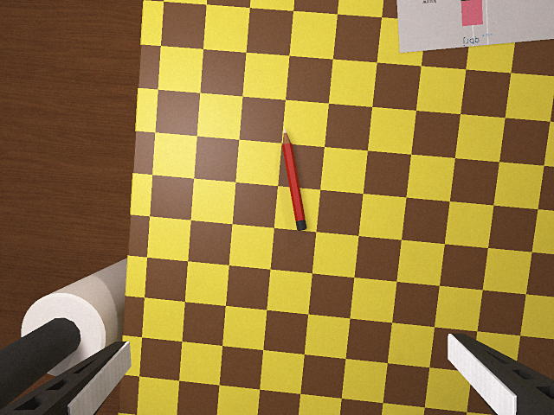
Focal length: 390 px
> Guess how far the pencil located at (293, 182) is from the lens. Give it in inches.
15.2
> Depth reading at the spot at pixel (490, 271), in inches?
15.5
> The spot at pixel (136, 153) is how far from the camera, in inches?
15.8
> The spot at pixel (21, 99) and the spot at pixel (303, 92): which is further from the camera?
spot at pixel (21, 99)
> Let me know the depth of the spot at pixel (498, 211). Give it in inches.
15.3
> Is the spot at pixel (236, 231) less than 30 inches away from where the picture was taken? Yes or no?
Yes.
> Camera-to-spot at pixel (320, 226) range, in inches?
15.7
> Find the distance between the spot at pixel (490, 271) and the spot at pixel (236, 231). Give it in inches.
10.4
